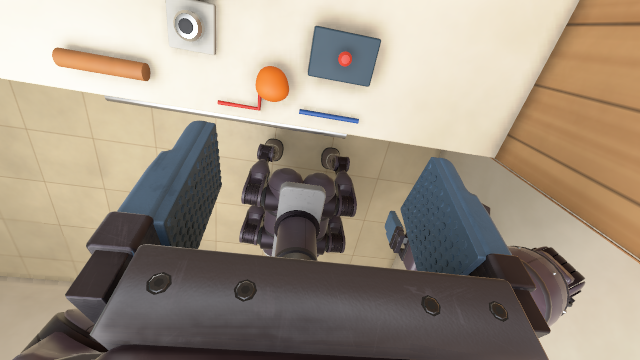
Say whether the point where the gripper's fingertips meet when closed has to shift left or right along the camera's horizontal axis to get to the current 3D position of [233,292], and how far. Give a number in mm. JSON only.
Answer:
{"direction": "left", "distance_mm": 19}

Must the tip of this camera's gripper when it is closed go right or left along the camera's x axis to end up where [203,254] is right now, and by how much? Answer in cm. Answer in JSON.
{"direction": "left", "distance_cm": 2.8}

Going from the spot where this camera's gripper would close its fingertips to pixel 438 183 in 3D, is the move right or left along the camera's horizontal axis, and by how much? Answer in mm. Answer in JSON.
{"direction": "right", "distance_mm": 50}

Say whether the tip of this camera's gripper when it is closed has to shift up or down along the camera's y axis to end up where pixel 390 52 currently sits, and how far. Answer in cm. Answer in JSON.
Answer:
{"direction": "up", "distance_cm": 26.6}

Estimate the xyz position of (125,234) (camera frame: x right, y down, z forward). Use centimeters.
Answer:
(-4.9, 1.4, 6.9)

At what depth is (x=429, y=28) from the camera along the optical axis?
55.7 centimetres

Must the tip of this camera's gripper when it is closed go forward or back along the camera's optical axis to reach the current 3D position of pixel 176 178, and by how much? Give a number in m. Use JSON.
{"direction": "back", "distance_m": 0.044}

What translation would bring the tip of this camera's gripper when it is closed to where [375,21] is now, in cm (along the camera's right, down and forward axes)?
(11.1, -31.4, 41.5)

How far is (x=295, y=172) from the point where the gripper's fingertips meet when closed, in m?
1.047

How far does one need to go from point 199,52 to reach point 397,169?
1415 millimetres

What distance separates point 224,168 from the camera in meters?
1.682

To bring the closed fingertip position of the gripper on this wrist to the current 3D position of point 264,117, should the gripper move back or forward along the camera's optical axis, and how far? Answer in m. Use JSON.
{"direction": "forward", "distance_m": 0.500}

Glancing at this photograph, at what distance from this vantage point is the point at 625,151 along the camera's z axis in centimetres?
43.7

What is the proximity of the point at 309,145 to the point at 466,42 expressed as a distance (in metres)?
1.126

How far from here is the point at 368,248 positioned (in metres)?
2.064

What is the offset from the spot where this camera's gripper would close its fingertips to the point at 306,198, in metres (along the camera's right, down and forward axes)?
(-0.055, 0.079, 0.974)

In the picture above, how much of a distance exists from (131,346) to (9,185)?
8.126 feet

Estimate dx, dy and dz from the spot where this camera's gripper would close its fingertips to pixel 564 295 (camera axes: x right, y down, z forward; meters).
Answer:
(0.345, 0.167, 0.254)

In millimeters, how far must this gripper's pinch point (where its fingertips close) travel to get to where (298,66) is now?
511

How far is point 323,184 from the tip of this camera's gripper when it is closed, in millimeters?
1019
